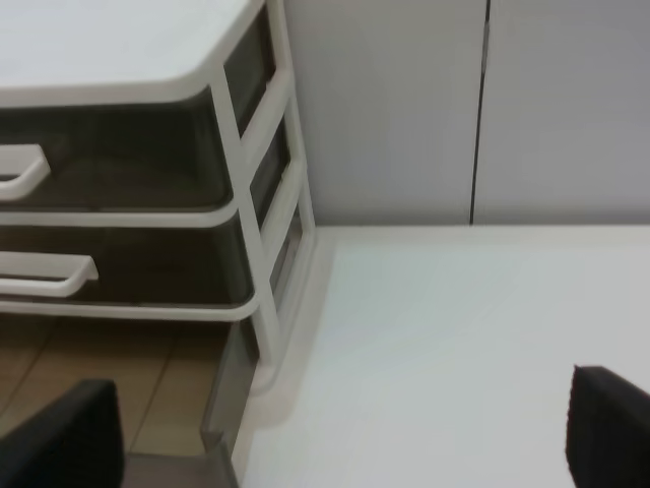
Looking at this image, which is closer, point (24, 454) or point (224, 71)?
point (24, 454)

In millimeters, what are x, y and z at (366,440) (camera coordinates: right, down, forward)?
(30, 153, 488)

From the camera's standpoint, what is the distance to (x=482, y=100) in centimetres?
61.9

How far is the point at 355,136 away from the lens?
2.181 feet

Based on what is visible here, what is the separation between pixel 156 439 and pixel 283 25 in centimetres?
35.7

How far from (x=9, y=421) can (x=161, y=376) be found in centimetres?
12.1

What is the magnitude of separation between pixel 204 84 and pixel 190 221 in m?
0.09

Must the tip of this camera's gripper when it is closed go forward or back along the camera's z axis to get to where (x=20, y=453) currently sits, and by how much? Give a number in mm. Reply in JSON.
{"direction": "back", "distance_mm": 32}

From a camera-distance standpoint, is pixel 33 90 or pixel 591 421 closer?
pixel 591 421

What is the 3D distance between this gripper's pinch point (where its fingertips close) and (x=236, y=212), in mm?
317

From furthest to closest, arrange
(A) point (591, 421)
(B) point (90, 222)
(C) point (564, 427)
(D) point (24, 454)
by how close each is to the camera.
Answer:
(C) point (564, 427) > (B) point (90, 222) > (A) point (591, 421) > (D) point (24, 454)

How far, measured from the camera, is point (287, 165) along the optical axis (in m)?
0.62

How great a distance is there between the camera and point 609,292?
0.59 m

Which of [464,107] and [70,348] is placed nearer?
[70,348]

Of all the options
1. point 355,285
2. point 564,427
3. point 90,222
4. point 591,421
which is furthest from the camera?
point 355,285

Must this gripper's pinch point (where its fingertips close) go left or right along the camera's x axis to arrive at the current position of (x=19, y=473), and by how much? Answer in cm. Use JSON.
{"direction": "left", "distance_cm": 4.4}

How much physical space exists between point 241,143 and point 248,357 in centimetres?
19.3

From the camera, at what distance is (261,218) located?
1.734ft

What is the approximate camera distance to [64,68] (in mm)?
375

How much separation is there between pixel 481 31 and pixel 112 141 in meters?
0.36

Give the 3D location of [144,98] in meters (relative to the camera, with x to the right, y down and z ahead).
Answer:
(-0.104, -0.084, 0.355)

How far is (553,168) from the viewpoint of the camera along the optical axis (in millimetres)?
661

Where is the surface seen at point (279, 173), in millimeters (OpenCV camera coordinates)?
(-45, -69, 589)

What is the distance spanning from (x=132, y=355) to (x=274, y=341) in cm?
12.0

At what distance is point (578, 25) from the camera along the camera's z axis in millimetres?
559

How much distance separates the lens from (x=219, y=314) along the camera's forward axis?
467 mm

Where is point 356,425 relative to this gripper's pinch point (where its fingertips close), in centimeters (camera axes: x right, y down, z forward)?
(2.1, 11.5, 37.8)
